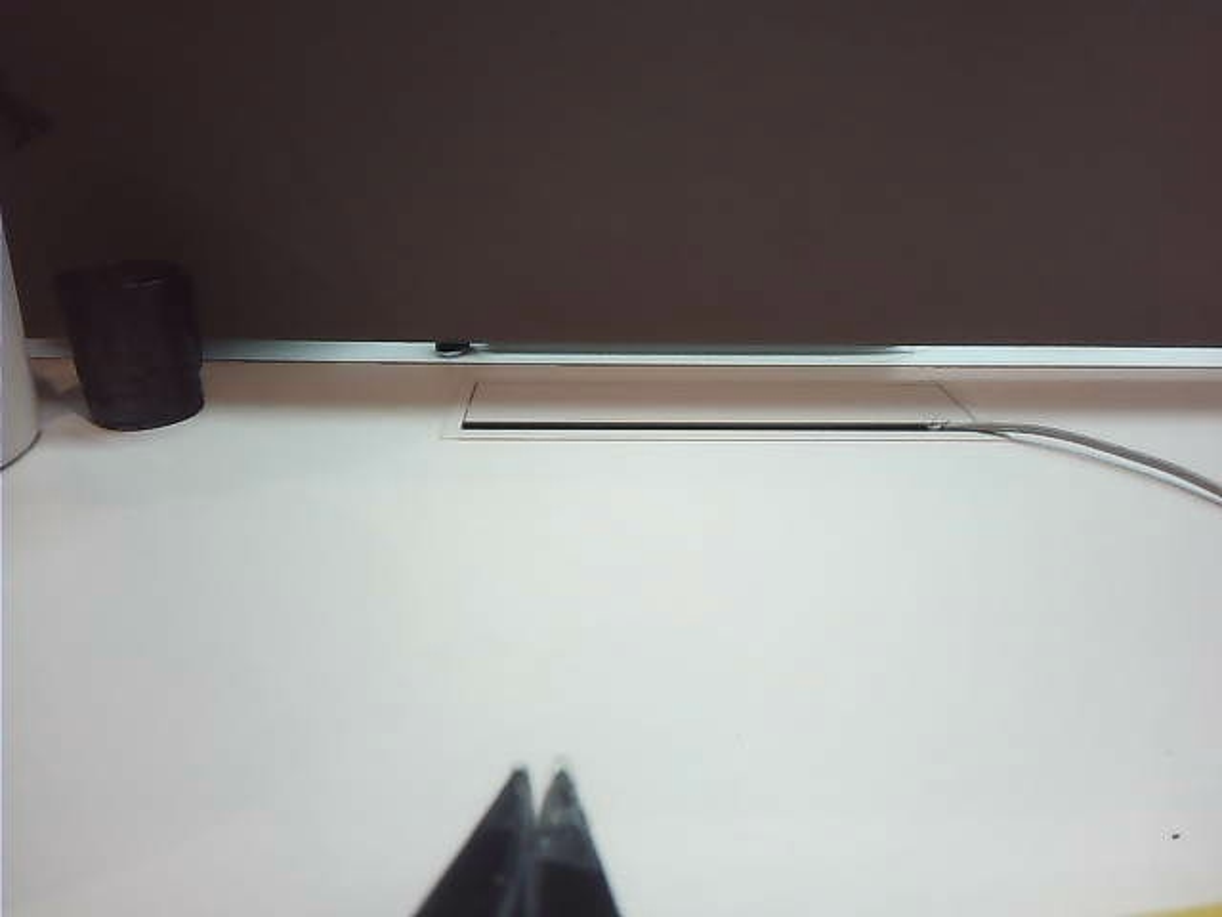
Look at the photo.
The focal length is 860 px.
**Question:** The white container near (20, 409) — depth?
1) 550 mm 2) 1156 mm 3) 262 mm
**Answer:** 1) 550 mm

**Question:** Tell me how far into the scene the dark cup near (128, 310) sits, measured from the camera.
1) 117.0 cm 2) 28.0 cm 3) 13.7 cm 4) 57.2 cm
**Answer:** 4) 57.2 cm

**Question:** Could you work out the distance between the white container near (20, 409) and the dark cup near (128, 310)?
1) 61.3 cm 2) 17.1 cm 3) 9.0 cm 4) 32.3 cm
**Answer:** 3) 9.0 cm

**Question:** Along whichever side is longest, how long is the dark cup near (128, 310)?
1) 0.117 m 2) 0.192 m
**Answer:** 1) 0.117 m

